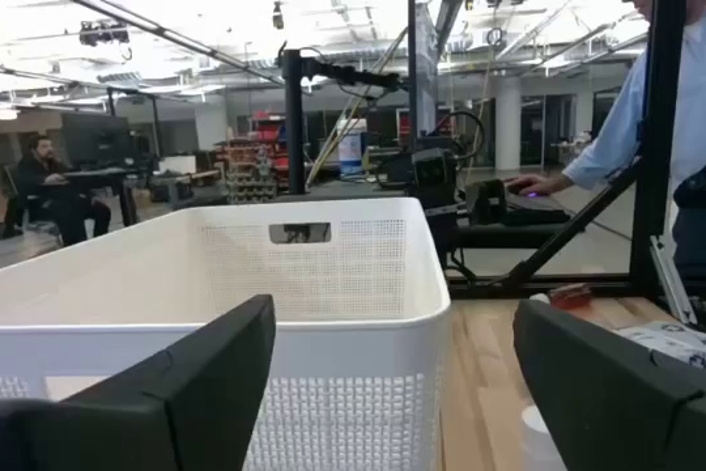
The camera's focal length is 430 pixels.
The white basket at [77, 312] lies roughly 0.330 m from the fingertips.
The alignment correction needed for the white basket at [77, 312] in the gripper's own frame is 0.235 m to the left and 0.115 m down.
